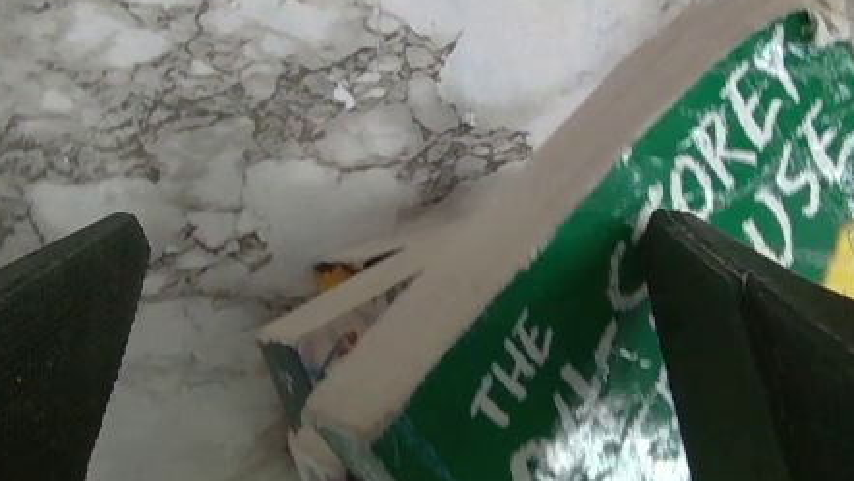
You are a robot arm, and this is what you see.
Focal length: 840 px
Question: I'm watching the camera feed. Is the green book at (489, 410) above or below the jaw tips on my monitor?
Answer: Below.

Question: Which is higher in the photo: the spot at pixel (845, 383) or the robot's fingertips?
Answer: The robot's fingertips.

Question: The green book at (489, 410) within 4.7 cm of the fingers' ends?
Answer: Yes.

